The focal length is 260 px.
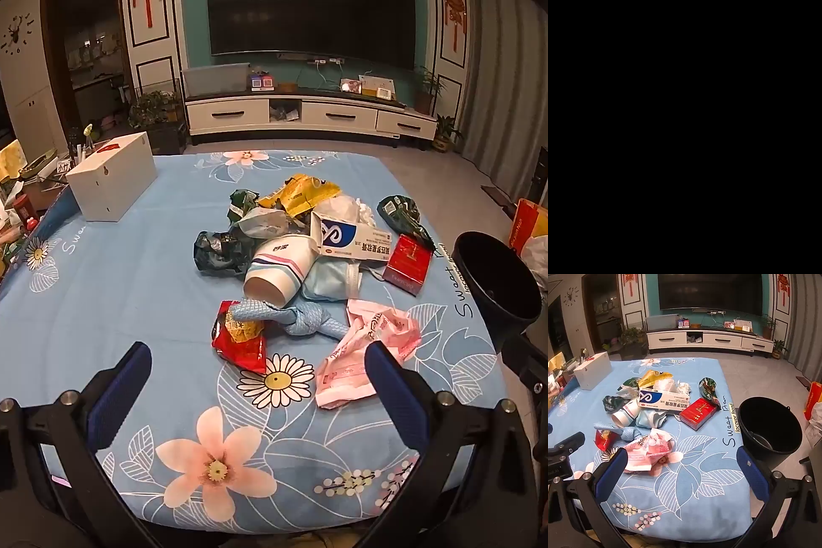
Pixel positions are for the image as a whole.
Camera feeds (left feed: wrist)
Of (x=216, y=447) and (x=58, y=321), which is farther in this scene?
(x=58, y=321)

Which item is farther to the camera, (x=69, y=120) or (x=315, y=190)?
(x=69, y=120)

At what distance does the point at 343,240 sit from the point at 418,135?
7.049ft

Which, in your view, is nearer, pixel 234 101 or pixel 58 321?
pixel 58 321

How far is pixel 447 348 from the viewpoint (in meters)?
0.254

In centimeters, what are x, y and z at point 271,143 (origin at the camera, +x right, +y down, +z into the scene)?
(-0.9, -95.7, 173.0)

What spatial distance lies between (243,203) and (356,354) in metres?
0.267

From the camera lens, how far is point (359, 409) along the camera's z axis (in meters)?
0.218

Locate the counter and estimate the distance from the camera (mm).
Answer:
(99, 303), 293 mm

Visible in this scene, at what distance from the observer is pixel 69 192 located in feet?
1.260

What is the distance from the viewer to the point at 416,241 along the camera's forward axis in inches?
13.71

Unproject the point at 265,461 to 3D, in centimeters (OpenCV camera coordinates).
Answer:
(-0.4, 16.6, 18.6)

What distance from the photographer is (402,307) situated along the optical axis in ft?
0.972

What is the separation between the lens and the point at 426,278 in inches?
12.91

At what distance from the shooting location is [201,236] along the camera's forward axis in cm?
30.5

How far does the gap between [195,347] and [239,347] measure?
6.1cm

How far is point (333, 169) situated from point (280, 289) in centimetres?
39.2

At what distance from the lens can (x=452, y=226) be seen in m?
1.115
